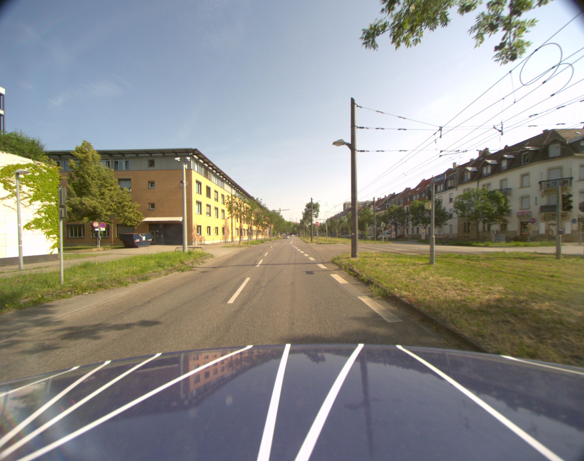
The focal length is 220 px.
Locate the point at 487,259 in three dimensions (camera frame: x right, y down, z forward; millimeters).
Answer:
(11068, 1671, 12383)

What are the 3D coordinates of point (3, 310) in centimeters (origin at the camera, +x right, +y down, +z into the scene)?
(-632, 174, 454)

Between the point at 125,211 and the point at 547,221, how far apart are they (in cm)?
5690

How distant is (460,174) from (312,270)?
52984mm

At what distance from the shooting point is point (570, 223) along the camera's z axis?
26.5 meters

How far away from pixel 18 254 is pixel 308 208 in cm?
3869

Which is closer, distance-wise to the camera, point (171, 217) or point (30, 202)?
point (30, 202)

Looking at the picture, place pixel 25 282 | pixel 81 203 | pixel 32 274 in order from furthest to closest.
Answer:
pixel 81 203, pixel 32 274, pixel 25 282

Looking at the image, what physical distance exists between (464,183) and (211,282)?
55.6 metres

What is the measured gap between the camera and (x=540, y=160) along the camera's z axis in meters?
32.4

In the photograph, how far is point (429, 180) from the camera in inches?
2667

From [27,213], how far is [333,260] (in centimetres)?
1764

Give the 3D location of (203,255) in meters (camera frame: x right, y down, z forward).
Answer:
(-6.67, 1.90, 15.97)

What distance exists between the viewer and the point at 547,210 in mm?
30877

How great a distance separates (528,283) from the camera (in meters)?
6.53

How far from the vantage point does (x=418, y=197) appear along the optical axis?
6361cm

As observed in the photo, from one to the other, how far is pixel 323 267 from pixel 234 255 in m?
10.2

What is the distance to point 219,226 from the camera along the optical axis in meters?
41.5

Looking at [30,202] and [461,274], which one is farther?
[30,202]

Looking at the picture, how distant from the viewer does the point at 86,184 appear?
928 inches

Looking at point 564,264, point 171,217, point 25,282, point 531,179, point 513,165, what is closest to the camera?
point 25,282

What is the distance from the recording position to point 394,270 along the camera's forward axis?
869 centimetres

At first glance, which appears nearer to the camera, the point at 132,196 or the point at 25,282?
the point at 25,282
